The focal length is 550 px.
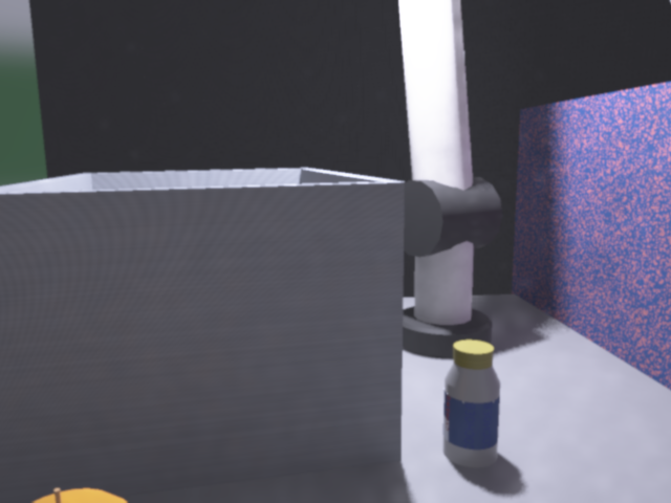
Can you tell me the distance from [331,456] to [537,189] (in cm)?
58.2

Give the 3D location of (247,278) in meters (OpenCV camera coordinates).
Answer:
(-0.062, 0.019, 0.385)

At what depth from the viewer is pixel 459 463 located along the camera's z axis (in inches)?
17.03

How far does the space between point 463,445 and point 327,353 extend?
13.0 centimetres

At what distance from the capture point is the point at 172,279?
373 mm

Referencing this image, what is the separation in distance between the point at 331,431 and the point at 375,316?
9.5 centimetres

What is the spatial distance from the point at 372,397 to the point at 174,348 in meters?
0.154

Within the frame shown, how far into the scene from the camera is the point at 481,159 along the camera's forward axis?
278.5 centimetres

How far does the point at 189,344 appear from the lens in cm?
38.4

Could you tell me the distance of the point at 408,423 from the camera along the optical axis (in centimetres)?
49.8

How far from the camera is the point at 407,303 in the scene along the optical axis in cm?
89.0

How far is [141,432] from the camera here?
0.387 metres

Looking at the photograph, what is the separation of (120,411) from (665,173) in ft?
1.807

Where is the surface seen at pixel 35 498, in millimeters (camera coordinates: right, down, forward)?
(-210, 173, 378)

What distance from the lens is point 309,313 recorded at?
1.312 ft

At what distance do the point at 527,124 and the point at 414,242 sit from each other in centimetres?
35.5

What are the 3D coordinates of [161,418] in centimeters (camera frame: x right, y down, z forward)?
(-12.4, 12.0, 38.8)

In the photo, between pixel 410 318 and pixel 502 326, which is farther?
pixel 502 326

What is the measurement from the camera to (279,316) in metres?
0.395
